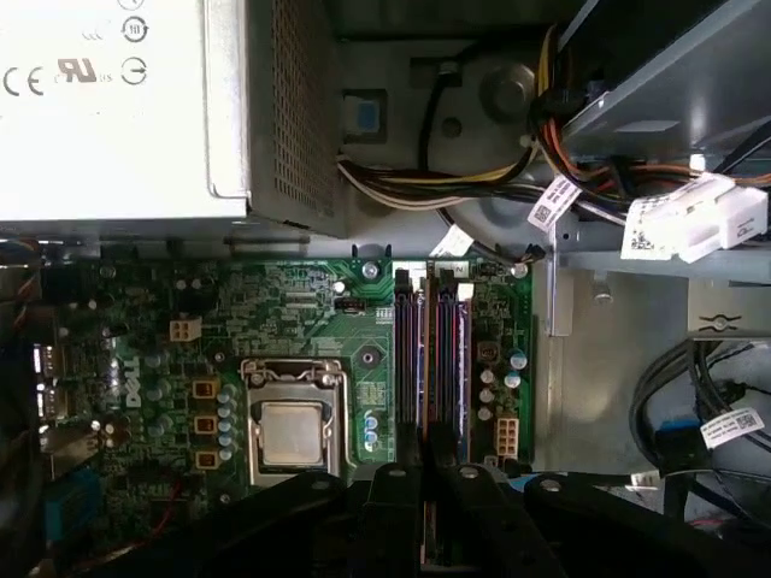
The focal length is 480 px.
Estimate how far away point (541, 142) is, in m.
0.19
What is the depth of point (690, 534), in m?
0.08
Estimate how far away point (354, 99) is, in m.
0.24
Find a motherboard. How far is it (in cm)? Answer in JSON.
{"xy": [201, 382], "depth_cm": 23.3}
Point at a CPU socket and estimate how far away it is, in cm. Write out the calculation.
Location: (298, 396)
Opposite edges: (249, 422), (347, 422)
Span in the image = 347 − 249 = 98 px
Actual span ≈ 4.9 cm
Depth = focal length × actual span / span in the image = 480 × 4.9 / 98 = 24.0 cm
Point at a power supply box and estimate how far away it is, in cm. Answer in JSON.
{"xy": [175, 113], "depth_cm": 8.9}
